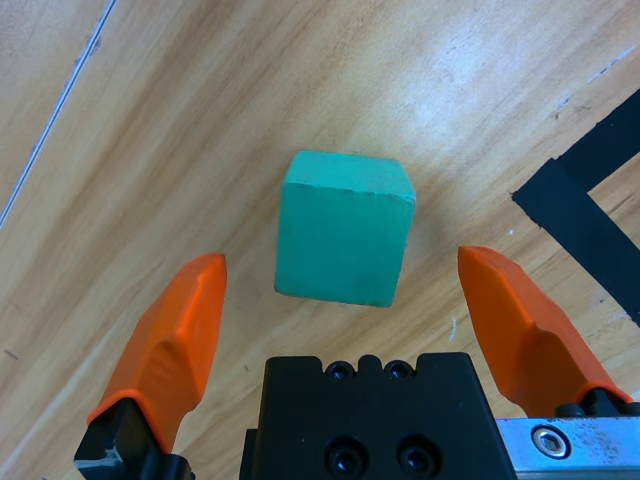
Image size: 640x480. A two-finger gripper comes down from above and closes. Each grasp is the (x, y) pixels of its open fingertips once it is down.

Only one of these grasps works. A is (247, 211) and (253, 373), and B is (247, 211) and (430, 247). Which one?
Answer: B

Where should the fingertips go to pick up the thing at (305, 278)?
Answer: [[259, 202], [423, 222]]

